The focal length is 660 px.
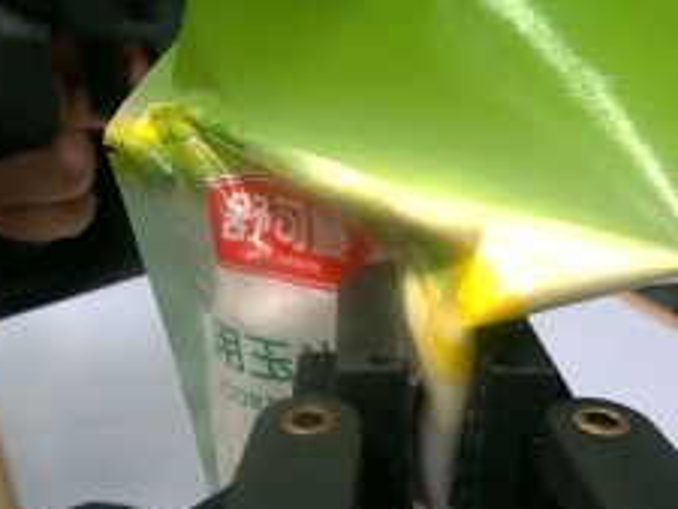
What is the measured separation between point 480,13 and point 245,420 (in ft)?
0.362

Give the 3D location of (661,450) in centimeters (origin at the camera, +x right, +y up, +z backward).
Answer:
(3.4, -2.1, -6.8)

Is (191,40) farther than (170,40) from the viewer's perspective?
No

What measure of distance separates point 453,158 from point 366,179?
13 millimetres

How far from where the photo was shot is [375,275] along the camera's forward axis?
10.9 cm

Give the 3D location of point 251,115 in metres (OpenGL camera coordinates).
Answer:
(-0.015, 0.024, -0.117)

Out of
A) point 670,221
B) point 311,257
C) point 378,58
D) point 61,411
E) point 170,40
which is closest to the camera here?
point 670,221

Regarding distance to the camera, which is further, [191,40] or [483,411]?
[191,40]

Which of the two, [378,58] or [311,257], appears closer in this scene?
[378,58]

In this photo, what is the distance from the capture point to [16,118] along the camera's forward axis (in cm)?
16.5

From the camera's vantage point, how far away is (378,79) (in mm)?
99

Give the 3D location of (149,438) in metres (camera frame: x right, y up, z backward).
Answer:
(-0.137, -0.133, -0.470)

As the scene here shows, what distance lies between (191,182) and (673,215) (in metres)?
0.092

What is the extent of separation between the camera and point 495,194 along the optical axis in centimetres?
8.8

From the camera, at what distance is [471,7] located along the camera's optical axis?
92mm

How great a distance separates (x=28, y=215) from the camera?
272mm

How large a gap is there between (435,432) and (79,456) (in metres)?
0.436

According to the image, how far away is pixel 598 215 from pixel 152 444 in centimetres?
44.0

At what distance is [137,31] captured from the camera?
0.701 feet

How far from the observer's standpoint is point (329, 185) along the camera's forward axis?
0.100m

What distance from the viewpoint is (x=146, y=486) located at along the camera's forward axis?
43.2 centimetres

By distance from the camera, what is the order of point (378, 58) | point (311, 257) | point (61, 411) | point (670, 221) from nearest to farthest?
point (670, 221), point (378, 58), point (311, 257), point (61, 411)

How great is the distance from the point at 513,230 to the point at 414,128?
0.072 ft
